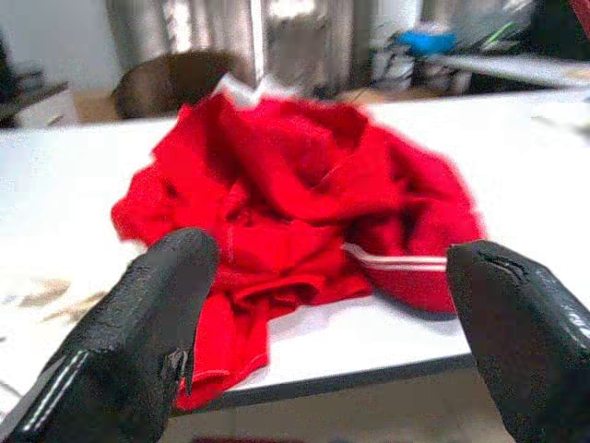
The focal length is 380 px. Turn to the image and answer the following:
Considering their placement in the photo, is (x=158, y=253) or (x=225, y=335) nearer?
(x=158, y=253)

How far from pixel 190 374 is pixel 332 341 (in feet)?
0.488

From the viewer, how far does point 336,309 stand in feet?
0.787

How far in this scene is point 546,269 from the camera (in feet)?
0.251

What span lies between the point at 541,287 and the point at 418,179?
20.3cm

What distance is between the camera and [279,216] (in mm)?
264

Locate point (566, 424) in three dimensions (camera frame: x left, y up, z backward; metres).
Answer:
(-0.043, -0.032, -0.061)

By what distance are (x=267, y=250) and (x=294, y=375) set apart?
75mm

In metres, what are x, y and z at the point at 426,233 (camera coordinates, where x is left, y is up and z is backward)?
(-0.082, -0.007, -0.242)

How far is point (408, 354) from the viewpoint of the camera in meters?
0.215

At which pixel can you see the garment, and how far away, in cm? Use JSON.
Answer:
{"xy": [295, 221], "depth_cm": 25.3}

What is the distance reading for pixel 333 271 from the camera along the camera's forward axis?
0.812 ft

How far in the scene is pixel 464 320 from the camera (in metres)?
0.091

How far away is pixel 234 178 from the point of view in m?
0.277

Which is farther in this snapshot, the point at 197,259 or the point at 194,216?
the point at 194,216

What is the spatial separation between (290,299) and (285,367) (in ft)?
0.149

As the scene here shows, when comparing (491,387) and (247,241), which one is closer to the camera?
(491,387)

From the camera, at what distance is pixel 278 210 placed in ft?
0.860
